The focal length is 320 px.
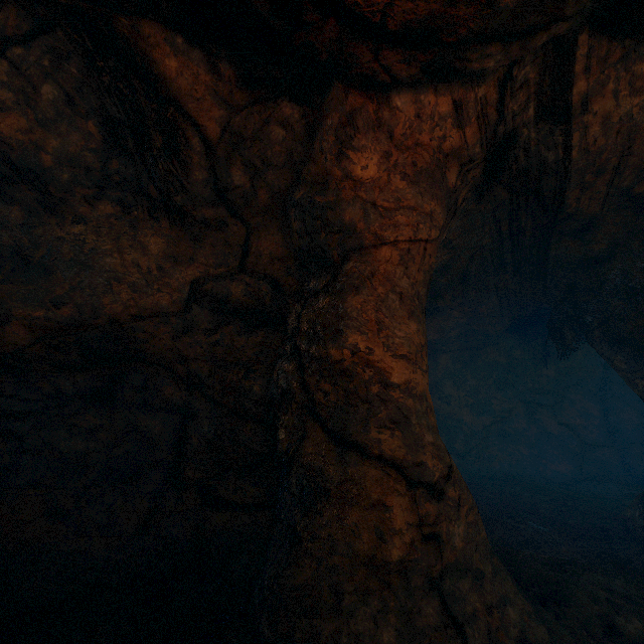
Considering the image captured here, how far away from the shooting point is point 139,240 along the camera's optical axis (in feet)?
12.3

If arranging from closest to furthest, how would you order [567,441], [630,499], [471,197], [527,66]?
[527,66] → [471,197] → [630,499] → [567,441]

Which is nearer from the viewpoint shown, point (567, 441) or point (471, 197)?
point (471, 197)

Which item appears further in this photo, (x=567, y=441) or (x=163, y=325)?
(x=567, y=441)

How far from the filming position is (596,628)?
2.74m

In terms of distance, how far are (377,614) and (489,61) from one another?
15.1 feet

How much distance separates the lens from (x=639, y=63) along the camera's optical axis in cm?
305

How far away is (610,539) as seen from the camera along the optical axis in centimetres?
521

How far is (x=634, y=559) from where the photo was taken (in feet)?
14.5

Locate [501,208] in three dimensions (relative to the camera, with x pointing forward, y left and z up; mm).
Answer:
(4504, -2512, 1583)

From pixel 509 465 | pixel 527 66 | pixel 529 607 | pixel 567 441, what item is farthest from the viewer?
pixel 567 441

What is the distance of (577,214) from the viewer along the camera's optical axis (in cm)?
461

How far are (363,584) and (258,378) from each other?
217 centimetres

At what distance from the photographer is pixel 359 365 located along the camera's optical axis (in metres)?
2.98

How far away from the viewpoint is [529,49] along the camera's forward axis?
109 inches

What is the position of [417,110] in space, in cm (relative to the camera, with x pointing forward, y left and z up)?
(326, -96, 214)

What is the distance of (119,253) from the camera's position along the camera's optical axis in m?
3.66

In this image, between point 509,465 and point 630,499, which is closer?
point 630,499

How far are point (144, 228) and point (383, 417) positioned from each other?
3.39 metres

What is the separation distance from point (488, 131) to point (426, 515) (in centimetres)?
379

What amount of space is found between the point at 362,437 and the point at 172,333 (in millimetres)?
2563

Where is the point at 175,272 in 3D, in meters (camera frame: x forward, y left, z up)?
(3.87, 1.76, 0.60)

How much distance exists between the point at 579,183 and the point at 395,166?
238 centimetres
